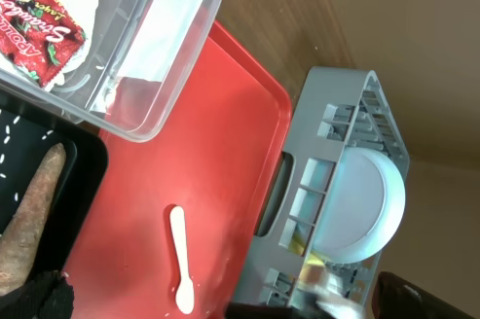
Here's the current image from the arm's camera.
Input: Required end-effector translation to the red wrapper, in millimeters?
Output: 132 mm to the left, then 69 mm up, then 166 mm forward
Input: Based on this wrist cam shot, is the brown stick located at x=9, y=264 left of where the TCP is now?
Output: Yes
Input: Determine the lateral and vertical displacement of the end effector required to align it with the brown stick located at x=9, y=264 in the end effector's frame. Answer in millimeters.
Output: 161 mm to the left, then 92 mm down
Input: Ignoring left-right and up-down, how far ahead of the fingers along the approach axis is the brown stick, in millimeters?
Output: Approximately 112 mm
